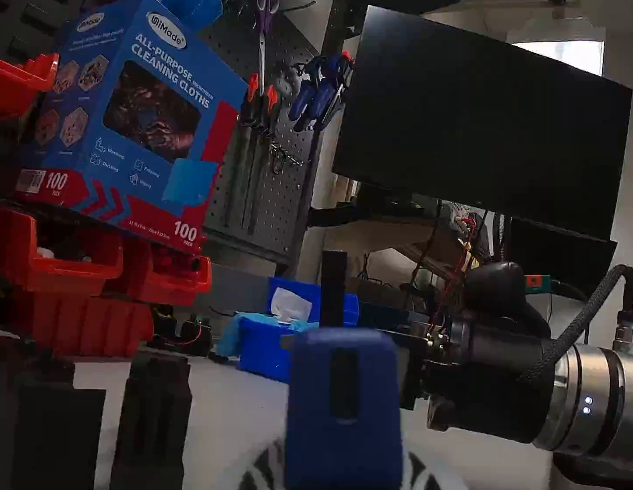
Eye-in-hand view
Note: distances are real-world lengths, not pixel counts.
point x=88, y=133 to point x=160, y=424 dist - 33 cm.
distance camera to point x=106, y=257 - 47 cm.
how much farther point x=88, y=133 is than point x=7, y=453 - 25 cm.
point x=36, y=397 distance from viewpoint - 16 cm.
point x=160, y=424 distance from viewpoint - 18 cm.
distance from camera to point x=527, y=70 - 87 cm.
